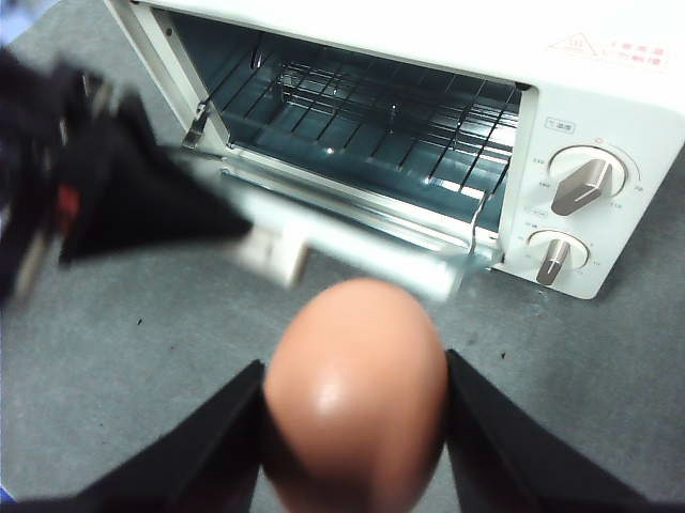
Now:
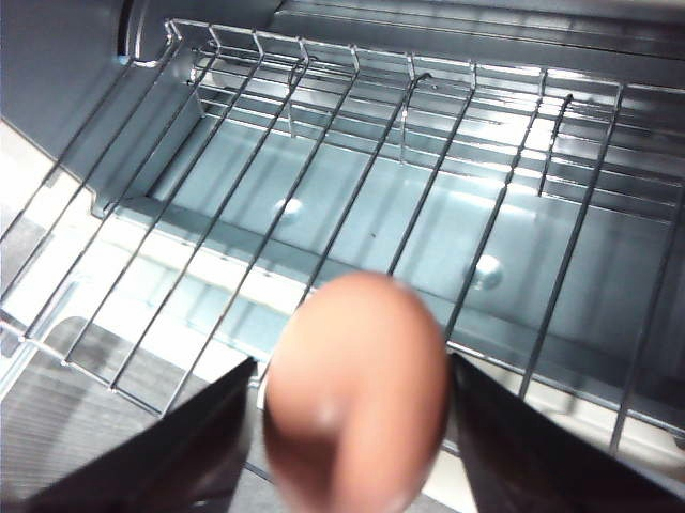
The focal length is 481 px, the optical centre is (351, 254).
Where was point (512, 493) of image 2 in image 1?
on the gripper
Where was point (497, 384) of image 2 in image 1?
on the gripper
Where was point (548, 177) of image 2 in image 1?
[464, 148]
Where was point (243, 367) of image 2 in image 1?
on the gripper
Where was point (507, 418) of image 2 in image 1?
on the gripper
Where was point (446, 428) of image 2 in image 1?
on the gripper
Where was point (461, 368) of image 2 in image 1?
on the gripper
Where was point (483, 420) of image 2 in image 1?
on the gripper
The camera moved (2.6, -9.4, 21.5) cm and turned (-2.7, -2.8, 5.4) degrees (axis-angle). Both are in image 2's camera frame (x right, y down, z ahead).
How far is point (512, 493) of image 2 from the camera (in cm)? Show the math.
Same point in image 1: it moves with the camera, so can't triangulate
Depth: about 8.3 cm
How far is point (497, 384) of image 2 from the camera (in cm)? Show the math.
Same point in image 1: it moves with the camera, so can't triangulate
Depth: about 10.3 cm
